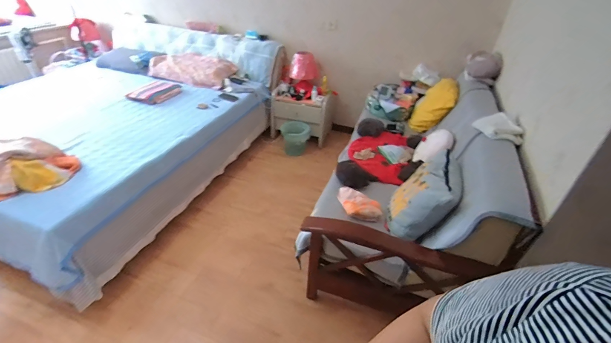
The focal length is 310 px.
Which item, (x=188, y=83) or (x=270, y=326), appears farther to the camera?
(x=188, y=83)

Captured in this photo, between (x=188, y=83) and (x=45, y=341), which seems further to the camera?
(x=188, y=83)

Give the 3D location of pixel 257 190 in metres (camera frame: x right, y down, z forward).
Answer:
(-0.355, 0.142, 2.276)

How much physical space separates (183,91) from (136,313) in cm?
169.7

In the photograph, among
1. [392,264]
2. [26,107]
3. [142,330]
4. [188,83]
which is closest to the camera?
[392,264]

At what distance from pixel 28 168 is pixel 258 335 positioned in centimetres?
130.1

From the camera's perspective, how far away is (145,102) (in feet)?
7.527

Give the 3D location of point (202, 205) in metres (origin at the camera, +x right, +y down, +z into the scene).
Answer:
(-0.716, 0.236, 2.160)

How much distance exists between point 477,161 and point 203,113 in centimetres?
180.1

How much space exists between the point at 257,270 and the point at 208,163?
35.76 inches

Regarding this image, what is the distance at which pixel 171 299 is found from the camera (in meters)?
1.588

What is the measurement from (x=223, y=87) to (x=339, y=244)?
184.1 centimetres

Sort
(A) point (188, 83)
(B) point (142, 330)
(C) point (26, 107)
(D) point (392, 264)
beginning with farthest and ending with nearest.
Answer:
(A) point (188, 83) > (C) point (26, 107) > (B) point (142, 330) > (D) point (392, 264)

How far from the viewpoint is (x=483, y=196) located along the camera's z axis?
117.0 centimetres

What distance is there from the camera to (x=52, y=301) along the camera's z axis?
1.518m

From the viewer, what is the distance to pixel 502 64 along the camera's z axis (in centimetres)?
171.6

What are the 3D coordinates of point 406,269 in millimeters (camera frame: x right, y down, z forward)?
(414, 401, 1271)

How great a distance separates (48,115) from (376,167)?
82.09 inches

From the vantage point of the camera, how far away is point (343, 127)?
290.5cm

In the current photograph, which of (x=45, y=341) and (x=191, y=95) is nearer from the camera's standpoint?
(x=45, y=341)

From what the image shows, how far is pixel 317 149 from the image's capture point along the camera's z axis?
9.294ft

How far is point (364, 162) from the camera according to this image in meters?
1.818

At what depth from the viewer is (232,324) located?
149.0 cm
